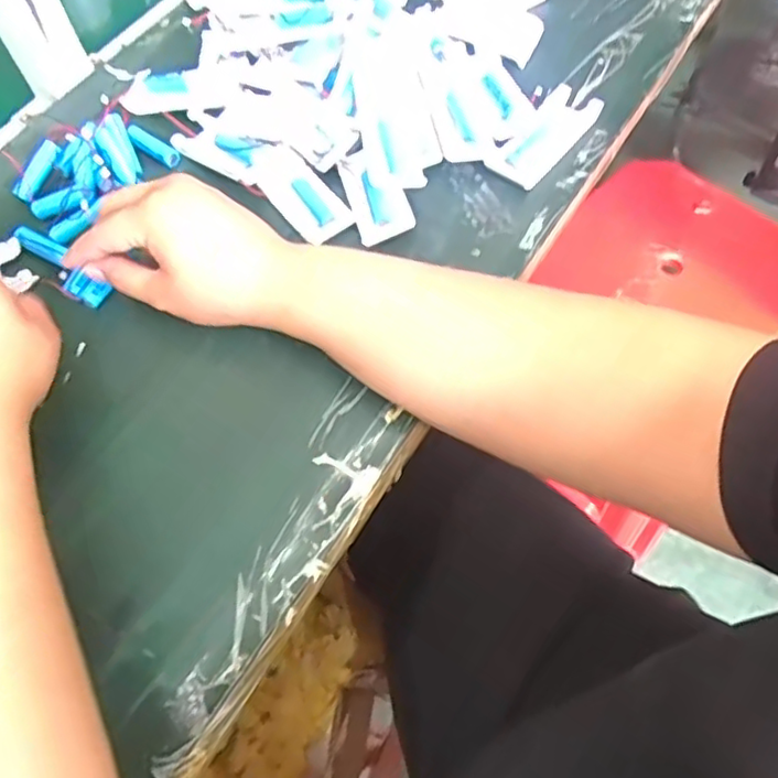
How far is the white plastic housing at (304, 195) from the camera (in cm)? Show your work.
Endpoints: (259, 152), (337, 235)
Physical span ≈ 8.4 cm
Span in the image = √((337 - 259)² + (235 - 152)²) = 114 px
Focal length ≈ 680 px
Depth = focal length · physical span / span in the image = 680 · 8.4 / 114 = 50.1 cm
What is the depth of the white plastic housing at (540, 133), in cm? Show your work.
Endpoints: (511, 182), (596, 97)
Physical span ≈ 9.3 cm
Span in the image = √((596 - 511)² + (182 - 97)²) = 120 px
Depth = focal length · physical span / span in the image = 680 · 9.3 / 120 = 52.7 cm
